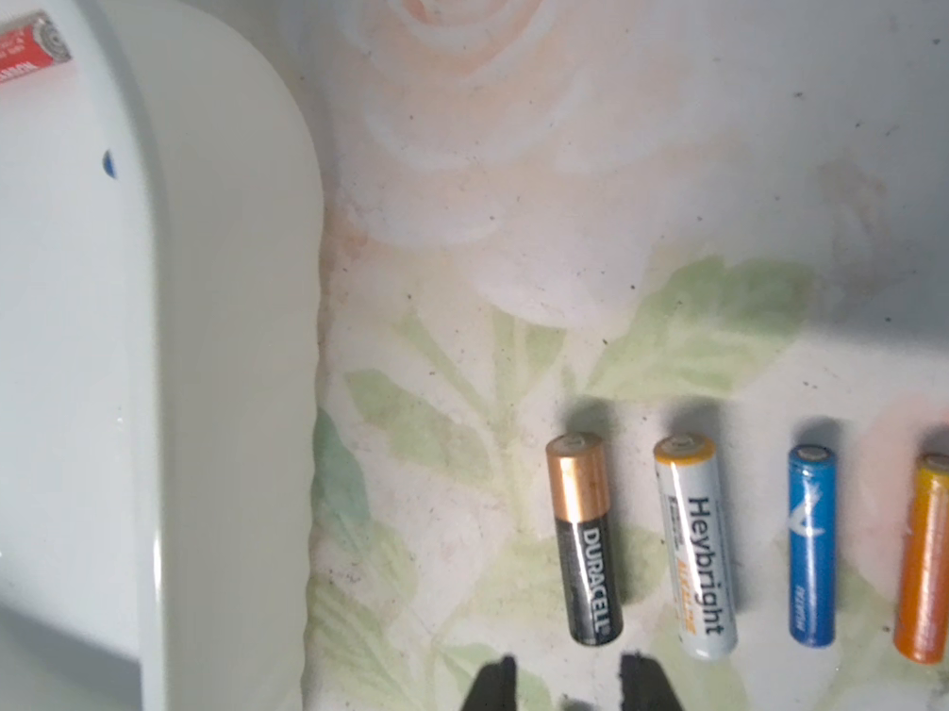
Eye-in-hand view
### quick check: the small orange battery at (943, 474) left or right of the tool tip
right

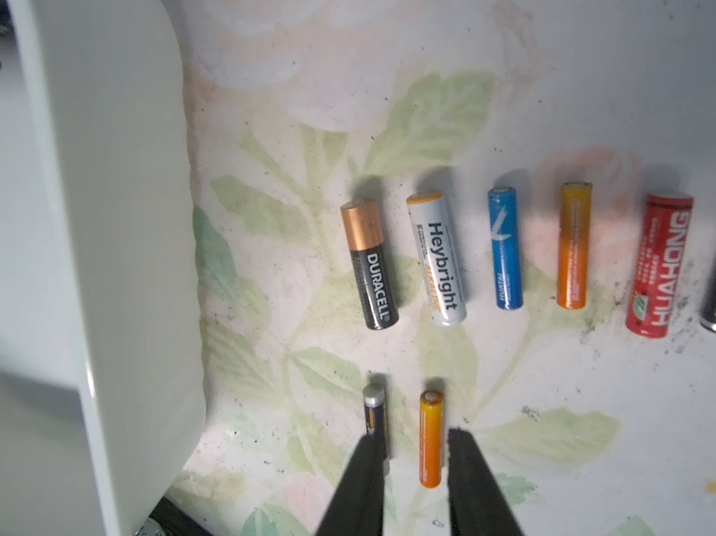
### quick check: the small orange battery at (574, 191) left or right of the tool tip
right

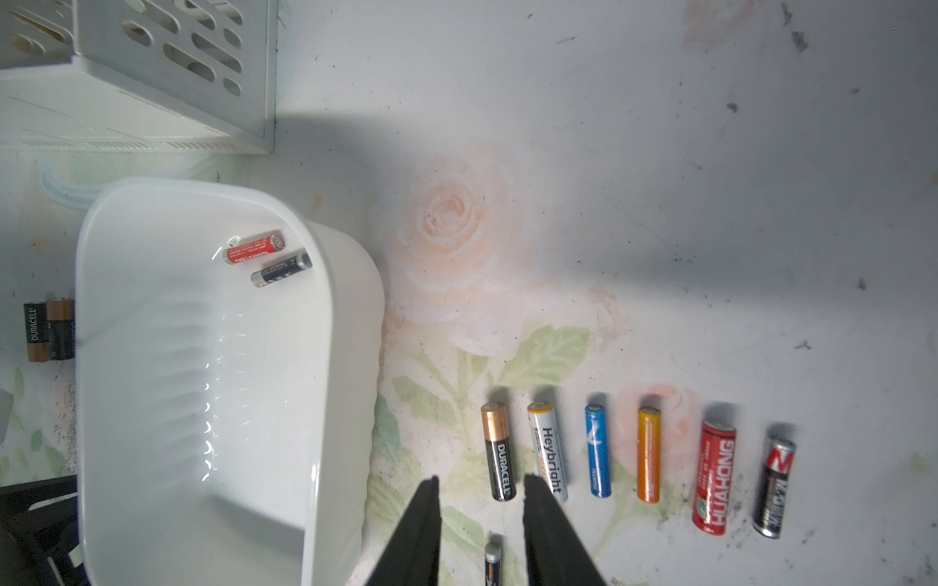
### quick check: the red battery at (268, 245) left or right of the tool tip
left

